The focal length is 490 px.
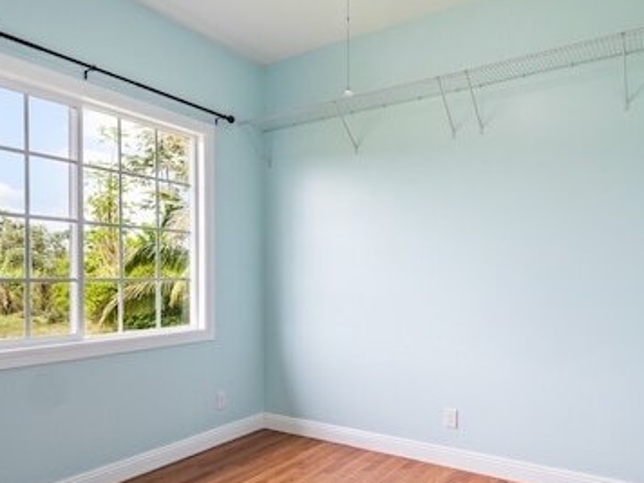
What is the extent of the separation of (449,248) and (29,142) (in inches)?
92.5

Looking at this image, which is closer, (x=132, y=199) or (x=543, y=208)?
(x=543, y=208)

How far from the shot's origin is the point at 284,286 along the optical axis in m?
3.79

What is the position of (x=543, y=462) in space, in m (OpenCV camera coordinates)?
(1.25, 1.24, 2.55)

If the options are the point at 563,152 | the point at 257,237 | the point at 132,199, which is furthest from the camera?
the point at 257,237

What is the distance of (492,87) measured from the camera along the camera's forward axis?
2923 millimetres

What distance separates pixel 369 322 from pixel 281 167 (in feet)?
4.56

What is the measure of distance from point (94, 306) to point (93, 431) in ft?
2.30

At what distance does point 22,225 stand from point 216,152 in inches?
53.2

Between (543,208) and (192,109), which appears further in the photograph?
(192,109)

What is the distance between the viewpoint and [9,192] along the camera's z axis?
105 inches

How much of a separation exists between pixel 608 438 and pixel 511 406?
0.52 meters

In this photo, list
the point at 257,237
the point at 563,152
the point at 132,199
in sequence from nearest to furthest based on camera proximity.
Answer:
1. the point at 563,152
2. the point at 132,199
3. the point at 257,237

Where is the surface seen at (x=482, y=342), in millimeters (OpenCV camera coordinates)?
(964, 611, 2829)

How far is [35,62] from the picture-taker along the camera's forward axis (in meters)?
2.73

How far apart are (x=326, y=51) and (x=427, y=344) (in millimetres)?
2202

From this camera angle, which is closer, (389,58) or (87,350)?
(87,350)

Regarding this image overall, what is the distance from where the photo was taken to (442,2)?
3.10 m

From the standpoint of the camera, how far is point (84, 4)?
296 cm

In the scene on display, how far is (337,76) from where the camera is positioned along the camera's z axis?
11.9ft

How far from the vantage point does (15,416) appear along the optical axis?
2.47 m

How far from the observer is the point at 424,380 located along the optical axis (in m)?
3.04

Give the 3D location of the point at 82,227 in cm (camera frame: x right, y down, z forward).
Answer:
(-131, -6, 290)
